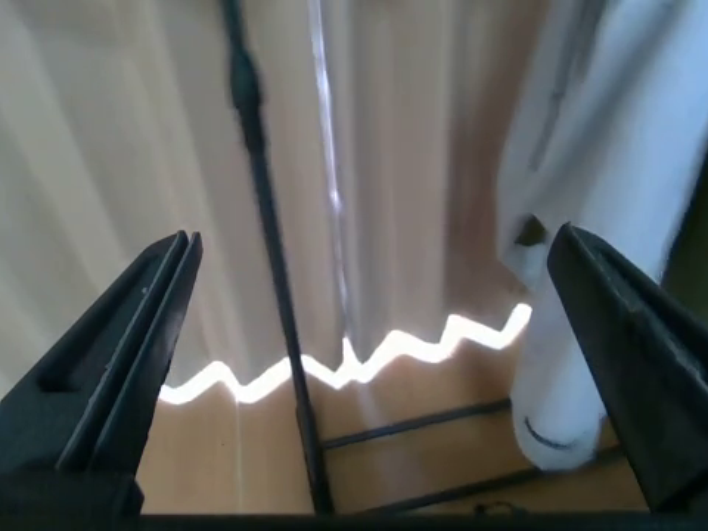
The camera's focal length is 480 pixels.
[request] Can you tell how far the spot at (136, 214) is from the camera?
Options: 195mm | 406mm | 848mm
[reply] 848mm
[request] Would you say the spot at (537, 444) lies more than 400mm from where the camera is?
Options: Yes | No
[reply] Yes
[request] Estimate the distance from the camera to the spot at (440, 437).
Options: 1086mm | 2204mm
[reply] 1086mm
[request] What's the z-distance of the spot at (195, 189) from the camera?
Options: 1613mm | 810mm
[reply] 810mm
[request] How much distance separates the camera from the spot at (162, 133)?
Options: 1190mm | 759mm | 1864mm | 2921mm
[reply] 759mm
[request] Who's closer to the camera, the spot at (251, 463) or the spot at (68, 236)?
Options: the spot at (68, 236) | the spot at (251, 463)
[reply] the spot at (68, 236)
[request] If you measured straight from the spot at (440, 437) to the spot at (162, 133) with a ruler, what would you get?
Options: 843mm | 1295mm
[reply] 843mm
